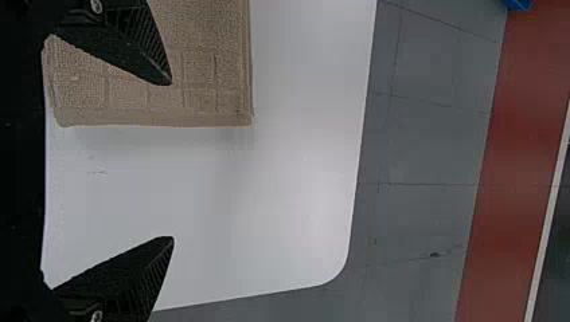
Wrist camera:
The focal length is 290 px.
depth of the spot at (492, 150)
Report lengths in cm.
176 centimetres

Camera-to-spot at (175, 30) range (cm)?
25 centimetres

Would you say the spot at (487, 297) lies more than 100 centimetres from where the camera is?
yep

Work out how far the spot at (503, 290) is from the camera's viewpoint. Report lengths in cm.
203 centimetres

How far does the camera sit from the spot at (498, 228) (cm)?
190 centimetres

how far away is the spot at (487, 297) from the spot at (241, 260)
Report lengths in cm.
230 centimetres

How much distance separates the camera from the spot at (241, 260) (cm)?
31 centimetres

